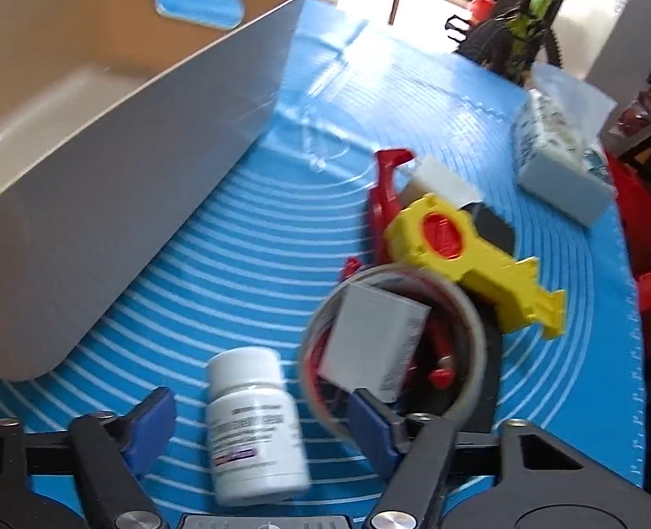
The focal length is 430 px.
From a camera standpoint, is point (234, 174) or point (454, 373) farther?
point (234, 174)

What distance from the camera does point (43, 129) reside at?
0.269 m

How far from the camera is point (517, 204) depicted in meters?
0.355

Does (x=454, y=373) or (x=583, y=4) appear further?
(x=583, y=4)

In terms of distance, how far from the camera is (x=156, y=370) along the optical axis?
0.191 metres

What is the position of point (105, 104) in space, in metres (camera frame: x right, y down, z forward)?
(-0.173, -0.133, 0.302)

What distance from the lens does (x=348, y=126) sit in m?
0.355

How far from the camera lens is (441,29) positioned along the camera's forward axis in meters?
2.080

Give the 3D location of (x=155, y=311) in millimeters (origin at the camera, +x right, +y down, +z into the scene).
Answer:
(-87, 24, 210)

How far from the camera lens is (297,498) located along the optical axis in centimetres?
17.2

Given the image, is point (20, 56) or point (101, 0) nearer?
point (20, 56)

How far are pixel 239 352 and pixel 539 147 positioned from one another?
1.023 feet

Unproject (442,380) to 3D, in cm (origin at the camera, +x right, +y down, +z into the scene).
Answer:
(4.9, 4.7, 17.2)

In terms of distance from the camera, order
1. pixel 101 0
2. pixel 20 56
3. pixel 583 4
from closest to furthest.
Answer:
1. pixel 20 56
2. pixel 101 0
3. pixel 583 4

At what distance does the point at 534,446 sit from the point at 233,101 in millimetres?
207

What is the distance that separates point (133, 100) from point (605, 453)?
1.057 ft

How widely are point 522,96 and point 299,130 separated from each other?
1.242ft

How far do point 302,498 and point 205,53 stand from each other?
0.193 m

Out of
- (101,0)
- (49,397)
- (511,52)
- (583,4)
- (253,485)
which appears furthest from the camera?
(583,4)

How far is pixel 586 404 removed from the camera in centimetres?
24.3

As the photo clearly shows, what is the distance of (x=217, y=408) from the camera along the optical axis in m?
0.159

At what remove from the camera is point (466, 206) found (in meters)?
0.267

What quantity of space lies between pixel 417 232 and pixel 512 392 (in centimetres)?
11.5
